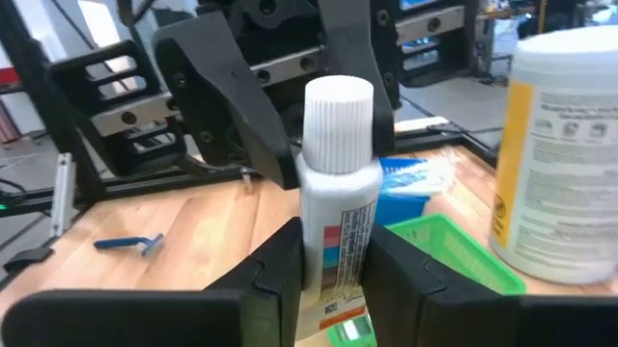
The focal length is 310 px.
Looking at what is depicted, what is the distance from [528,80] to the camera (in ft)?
0.814

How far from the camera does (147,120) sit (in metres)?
0.137

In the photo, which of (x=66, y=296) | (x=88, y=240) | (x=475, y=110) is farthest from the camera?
(x=475, y=110)

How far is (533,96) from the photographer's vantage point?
247mm

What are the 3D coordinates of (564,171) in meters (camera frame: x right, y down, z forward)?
(0.206, -0.003, 0.247)

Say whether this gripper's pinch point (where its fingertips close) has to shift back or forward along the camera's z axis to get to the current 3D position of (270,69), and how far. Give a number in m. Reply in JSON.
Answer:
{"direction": "forward", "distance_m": 0.027}

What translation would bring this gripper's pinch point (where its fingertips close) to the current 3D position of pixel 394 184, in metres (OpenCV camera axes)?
(0.099, -0.007, 0.278)

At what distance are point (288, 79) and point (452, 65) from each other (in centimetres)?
9.0

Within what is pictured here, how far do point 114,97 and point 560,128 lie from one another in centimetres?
29.7

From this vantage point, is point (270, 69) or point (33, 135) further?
point (33, 135)

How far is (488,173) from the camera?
0.493 meters

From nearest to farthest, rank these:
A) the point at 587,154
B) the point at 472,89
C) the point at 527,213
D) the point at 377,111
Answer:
the point at 377,111, the point at 587,154, the point at 527,213, the point at 472,89

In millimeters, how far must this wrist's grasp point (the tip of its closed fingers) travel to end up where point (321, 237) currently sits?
29

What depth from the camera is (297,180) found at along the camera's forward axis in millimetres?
79

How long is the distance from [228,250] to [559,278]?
0.361m

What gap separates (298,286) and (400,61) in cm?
10.7

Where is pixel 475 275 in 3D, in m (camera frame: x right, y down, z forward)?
(0.150, 0.089, 0.274)

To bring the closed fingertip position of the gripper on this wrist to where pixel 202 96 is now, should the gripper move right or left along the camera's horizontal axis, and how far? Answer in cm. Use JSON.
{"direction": "left", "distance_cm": 5.2}

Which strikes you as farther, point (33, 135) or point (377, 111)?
point (33, 135)

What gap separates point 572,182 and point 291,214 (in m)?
0.327

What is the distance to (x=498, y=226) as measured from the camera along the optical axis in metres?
0.323

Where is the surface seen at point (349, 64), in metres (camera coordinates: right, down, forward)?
(0.014, -0.035, 0.098)

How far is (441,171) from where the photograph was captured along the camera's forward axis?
0.372 metres

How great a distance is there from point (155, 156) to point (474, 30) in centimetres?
16.6

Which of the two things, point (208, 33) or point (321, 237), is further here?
point (208, 33)

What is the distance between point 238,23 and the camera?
0.445 ft

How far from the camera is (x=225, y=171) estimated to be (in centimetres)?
60.7
